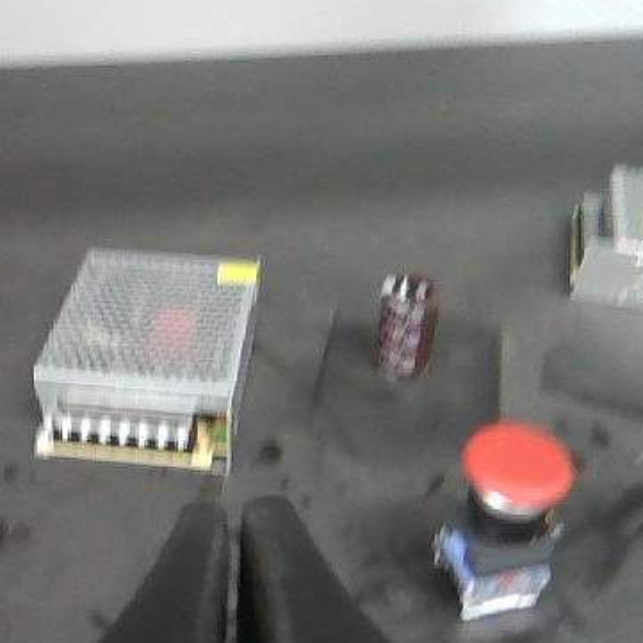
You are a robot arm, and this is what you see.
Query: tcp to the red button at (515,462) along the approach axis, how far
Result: 18.4 centimetres.
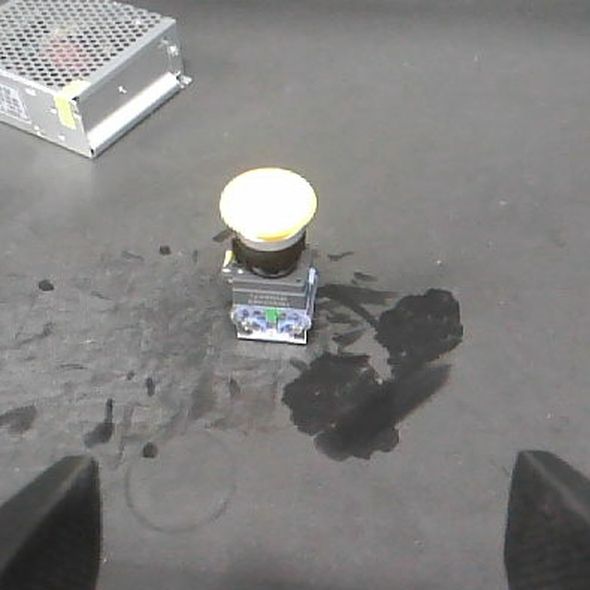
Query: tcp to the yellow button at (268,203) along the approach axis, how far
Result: 19.2 centimetres.
